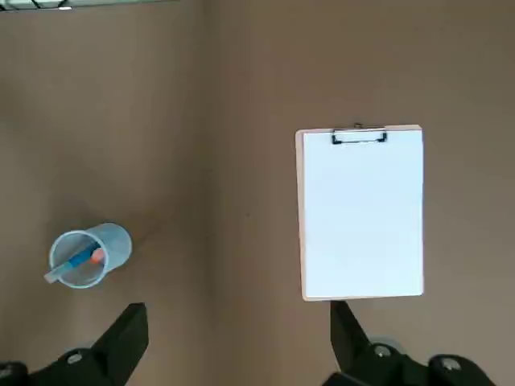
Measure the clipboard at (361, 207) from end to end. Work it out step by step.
Actual span ≈ 31.6 cm
Endpoints: (358, 124), (365, 296)
Span in pixels = sqrt((365 - 358)^2 + (296 - 124)^2) = 172 px
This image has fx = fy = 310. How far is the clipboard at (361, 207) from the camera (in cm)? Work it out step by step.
Distance from the camera = focal length * actual span / span in pixels = 310 * 31.6 / 172 = 57.0 cm
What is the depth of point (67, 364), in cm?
9.2
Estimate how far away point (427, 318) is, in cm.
57.4
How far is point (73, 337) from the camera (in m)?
0.579
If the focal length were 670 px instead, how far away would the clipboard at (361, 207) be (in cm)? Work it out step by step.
Distance from the camera = focal length * actual span / span in pixels = 670 * 31.6 / 172 = 123.1 cm
